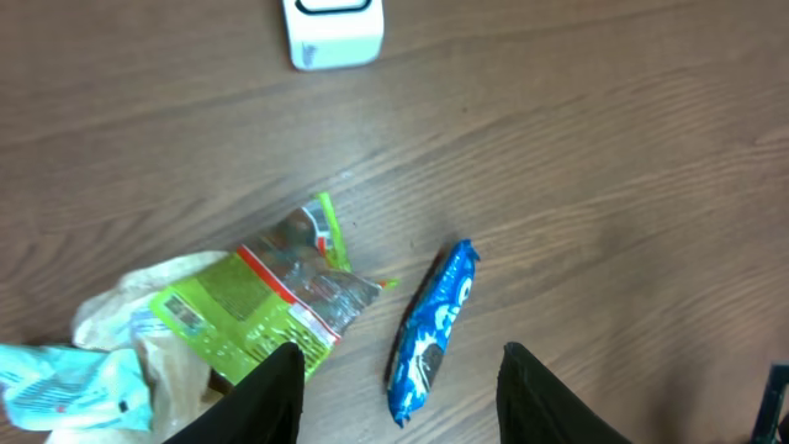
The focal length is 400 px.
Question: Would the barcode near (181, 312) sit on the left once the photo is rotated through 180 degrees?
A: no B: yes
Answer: A

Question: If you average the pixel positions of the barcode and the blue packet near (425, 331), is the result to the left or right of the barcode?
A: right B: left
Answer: A

